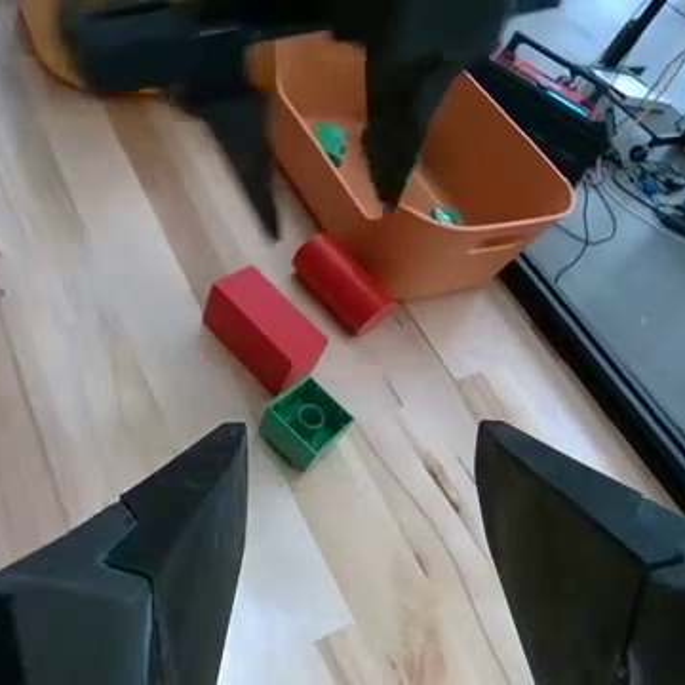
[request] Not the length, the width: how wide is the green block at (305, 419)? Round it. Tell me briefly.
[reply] 4 cm
